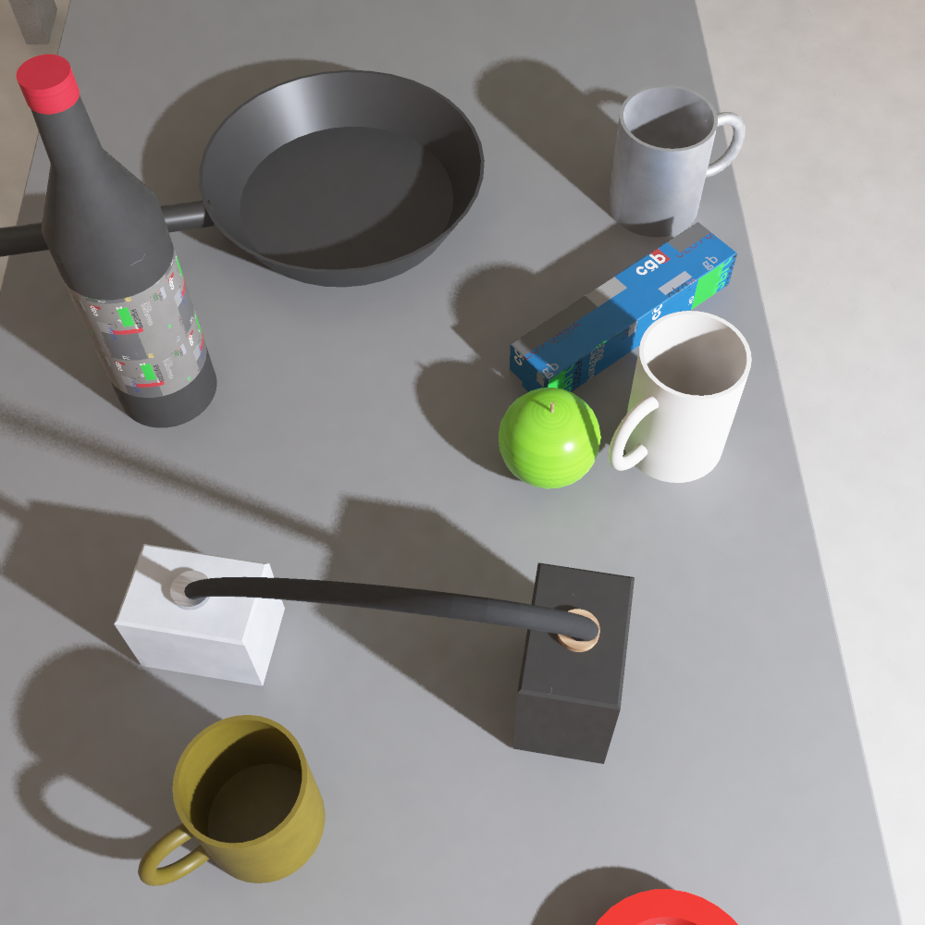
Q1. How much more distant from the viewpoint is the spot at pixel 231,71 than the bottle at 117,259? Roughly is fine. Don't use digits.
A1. Thirty-seven centimetres

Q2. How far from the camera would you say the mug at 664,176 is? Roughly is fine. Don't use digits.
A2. Ninety-one centimetres

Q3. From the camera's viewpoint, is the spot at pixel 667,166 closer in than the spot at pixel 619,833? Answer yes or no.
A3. No

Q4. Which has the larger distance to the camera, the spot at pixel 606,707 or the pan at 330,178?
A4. The pan at 330,178

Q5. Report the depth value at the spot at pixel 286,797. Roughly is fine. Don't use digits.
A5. Seventy-one centimetres

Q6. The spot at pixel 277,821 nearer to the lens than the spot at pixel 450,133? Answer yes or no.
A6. Yes

